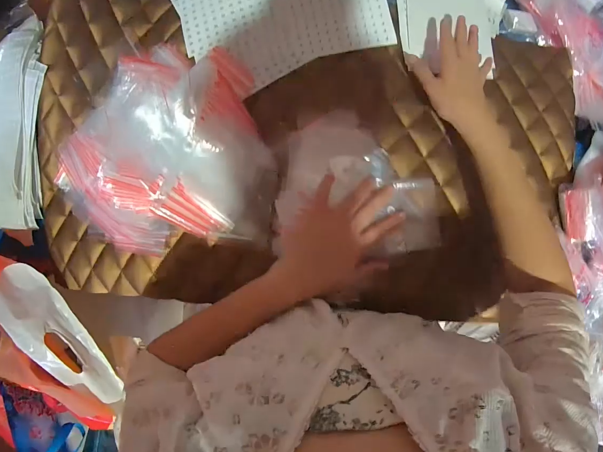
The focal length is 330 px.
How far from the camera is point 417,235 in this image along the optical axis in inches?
14.62

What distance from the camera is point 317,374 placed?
0.226 meters

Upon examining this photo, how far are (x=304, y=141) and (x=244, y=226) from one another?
0.119 meters

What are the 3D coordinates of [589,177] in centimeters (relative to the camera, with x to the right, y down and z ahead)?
(40.9, -8.3, 33.8)

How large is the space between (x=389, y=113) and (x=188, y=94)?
0.796ft

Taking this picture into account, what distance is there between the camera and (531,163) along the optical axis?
0.368 m

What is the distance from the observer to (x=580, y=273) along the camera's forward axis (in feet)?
1.066

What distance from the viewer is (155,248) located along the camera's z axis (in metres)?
0.384

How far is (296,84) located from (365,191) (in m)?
0.153

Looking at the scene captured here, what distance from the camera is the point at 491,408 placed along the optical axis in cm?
16.6

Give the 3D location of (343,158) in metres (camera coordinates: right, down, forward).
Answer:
(0.047, -0.077, 0.366)

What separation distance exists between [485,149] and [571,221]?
0.688ft

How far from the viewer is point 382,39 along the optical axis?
366 mm

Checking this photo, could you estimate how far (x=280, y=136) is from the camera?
37.2 centimetres

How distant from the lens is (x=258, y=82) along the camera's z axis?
371 mm

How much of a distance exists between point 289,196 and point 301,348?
0.176 m

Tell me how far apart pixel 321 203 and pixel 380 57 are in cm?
20.5

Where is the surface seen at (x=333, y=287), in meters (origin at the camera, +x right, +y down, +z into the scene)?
(0.034, 0.066, 0.349)
